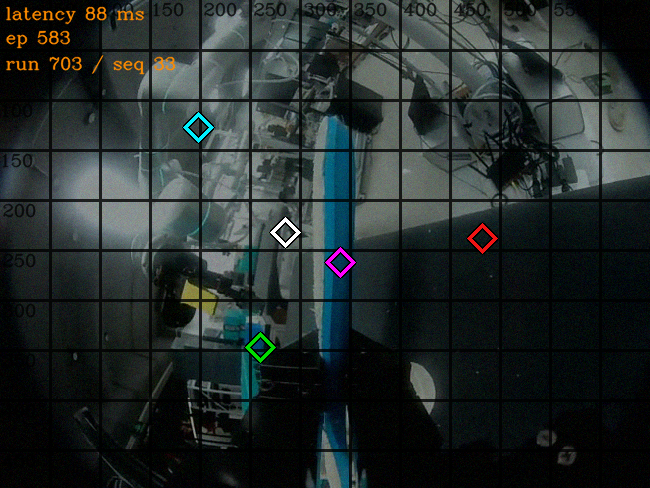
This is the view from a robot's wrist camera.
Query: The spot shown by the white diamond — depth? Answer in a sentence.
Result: In this image, the depth of the spot shown by the white diamond is roughly 1.307m.
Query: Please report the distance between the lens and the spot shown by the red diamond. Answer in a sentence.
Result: The picture puts the spot shown by the red diamond at a depth of 0.171m.
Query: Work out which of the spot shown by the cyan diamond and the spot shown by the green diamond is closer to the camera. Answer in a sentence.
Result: Between the spot shown by the cyan diamond and the spot shown by the green diamond, the lens is nearest to the spot shown by the green diamond.
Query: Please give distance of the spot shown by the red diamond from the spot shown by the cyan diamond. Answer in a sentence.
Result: The direct distance between the spot shown by the red diamond and the spot shown by the cyan diamond works out to 4.360m.
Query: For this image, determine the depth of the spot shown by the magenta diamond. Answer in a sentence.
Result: Looking through the camera, the spot shown by the magenta diamond is about 0.073m away.
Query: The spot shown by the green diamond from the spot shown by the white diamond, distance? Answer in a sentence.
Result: Going straight from the spot shown by the green diamond to the spot shown by the white diamond covers 0.778m.
